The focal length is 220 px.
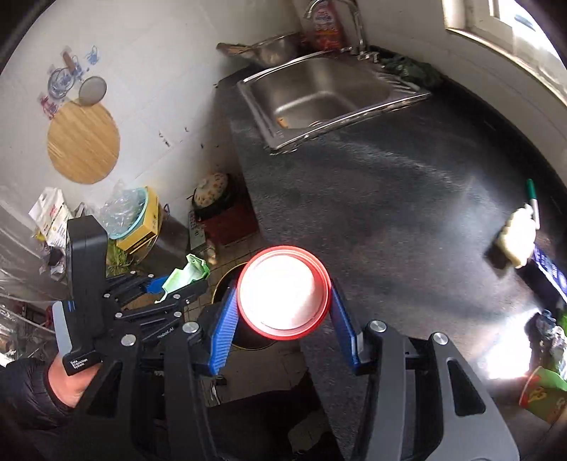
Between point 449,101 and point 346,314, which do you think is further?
point 449,101

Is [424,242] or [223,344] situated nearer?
[223,344]

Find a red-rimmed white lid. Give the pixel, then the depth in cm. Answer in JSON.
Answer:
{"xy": [283, 291], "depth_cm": 11.7}

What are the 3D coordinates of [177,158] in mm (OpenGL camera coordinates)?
(-574, 391, -1013)

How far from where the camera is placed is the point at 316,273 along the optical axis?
12.1cm

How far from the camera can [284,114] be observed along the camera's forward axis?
72.4 centimetres

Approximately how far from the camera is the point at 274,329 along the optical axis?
0.106m

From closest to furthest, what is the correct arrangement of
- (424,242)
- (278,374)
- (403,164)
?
(424,242)
(403,164)
(278,374)

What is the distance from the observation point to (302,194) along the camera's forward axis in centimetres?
31.5

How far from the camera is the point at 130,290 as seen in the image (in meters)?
0.186

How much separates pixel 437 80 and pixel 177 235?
4.375 ft

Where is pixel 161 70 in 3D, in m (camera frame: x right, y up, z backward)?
(-0.525, 0.683, -0.616)

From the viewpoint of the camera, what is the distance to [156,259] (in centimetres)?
104.3

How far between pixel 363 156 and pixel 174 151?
1008 millimetres

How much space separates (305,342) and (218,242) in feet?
3.751

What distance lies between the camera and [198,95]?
78.3 cm

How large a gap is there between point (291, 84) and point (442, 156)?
615 millimetres

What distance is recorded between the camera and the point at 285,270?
12.0 cm
